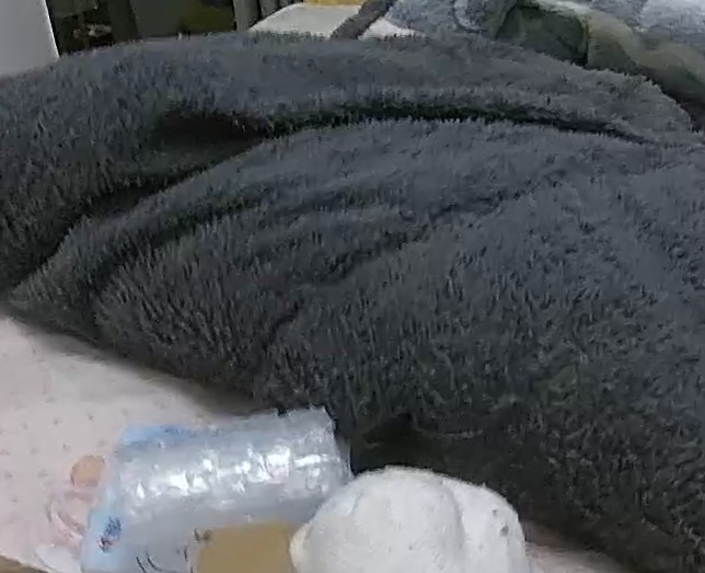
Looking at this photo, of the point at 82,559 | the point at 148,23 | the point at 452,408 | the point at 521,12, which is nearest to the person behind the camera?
the point at 82,559

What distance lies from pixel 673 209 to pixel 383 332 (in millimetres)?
116

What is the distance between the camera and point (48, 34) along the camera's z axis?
212.4 centimetres

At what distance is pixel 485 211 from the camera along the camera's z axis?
0.231 meters

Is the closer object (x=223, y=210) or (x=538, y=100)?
(x=223, y=210)

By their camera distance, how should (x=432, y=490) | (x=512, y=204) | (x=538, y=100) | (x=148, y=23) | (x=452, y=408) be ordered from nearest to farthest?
1. (x=432, y=490)
2. (x=452, y=408)
3. (x=512, y=204)
4. (x=538, y=100)
5. (x=148, y=23)

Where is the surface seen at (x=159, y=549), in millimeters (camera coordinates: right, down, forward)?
(-50, 68, 160)

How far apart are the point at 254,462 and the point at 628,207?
0.510 feet

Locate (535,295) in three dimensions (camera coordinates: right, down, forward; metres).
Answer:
(0.055, 0.001, 0.197)

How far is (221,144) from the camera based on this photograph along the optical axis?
28.3 centimetres

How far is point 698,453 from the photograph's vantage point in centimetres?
16.2

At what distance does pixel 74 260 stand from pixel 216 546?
17.1 cm

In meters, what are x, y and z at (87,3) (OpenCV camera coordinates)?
(-0.879, -1.074, 2.165)

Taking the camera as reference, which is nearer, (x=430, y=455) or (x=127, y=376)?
(x=430, y=455)

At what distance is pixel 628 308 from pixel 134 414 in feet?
0.580

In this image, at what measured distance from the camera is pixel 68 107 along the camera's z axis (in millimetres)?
269

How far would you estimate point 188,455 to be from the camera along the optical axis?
0.548 feet

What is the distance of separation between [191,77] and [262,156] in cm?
4.9

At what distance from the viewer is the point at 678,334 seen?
0.183 meters

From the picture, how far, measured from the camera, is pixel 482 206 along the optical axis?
0.764 ft

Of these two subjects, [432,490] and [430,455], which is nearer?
[432,490]

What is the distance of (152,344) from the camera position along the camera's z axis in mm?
254
